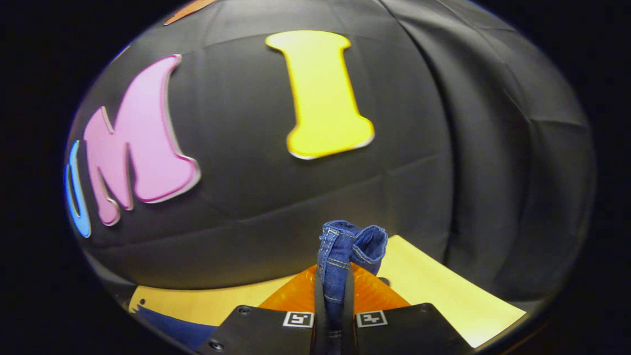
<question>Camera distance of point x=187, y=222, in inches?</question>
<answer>10.9 inches, roughly.</answer>
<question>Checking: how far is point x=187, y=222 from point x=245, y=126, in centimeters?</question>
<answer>I'd say 23.7 centimeters.</answer>
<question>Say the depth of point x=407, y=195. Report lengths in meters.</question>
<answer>0.413 meters from the camera.</answer>
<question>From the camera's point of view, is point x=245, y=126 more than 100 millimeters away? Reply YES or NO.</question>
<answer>YES</answer>
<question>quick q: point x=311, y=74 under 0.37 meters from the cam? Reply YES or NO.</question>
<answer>YES</answer>
